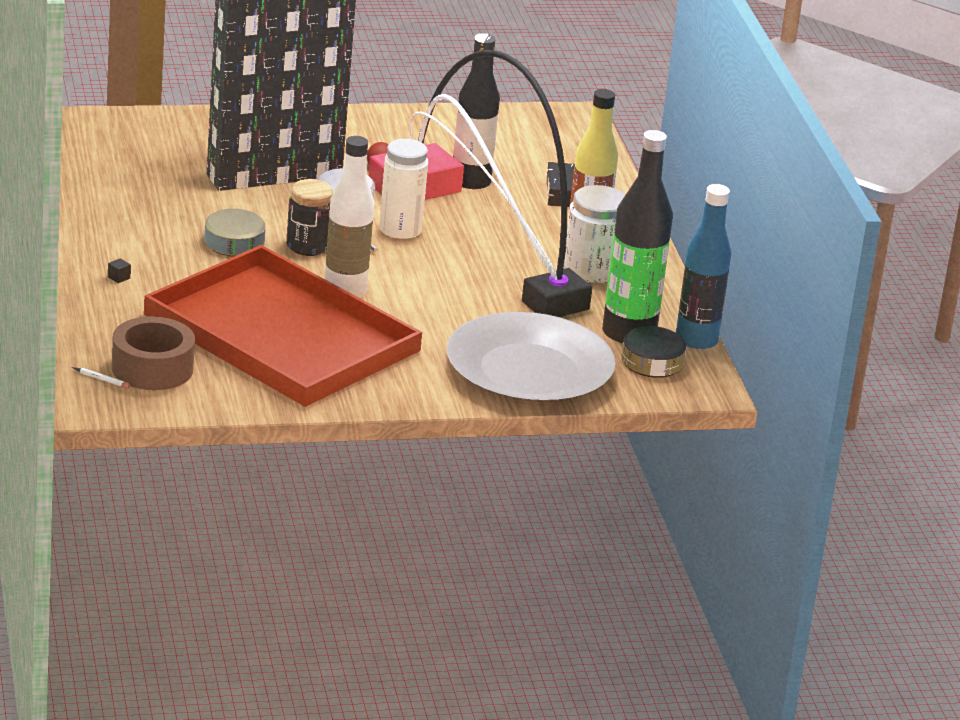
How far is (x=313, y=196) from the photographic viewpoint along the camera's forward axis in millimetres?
4484

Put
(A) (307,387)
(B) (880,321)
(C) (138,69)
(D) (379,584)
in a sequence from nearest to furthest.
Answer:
(A) (307,387)
(D) (379,584)
(C) (138,69)
(B) (880,321)

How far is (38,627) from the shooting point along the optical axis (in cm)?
422.6

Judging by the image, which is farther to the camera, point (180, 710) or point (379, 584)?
point (379, 584)

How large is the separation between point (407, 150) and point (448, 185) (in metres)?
0.189

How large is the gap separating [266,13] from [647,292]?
2.253 ft

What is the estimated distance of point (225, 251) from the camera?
4.502 m

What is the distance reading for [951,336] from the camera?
5727 millimetres

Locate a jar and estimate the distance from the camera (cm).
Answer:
(403, 189), 454.5 cm

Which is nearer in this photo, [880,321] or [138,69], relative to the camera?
[138,69]

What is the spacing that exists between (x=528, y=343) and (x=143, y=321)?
1.721 ft

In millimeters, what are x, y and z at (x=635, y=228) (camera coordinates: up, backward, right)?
(176, -4310, 208)

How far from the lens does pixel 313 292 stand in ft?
14.552

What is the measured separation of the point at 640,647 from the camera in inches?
190.37

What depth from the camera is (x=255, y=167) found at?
4.674 m

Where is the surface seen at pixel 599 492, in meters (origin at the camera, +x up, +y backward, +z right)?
(-0.213, -5.190, 0.192)

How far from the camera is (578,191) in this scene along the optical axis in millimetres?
4514

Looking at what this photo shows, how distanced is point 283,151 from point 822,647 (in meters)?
1.108
